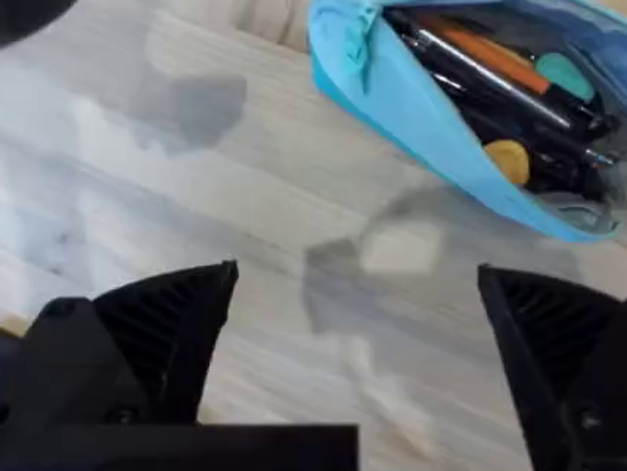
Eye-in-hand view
Quick one: depth of the spot at pixel (602,76)?
That's 30.9 cm.
Quick one: depth of the spot at pixel (229,130)?
That's 41.0 cm.
Quick one: depth of the spot at pixel (146,30)?
That's 42.1 cm.
Quick one: depth of the spot at pixel (418,182)?
That's 38.2 cm.
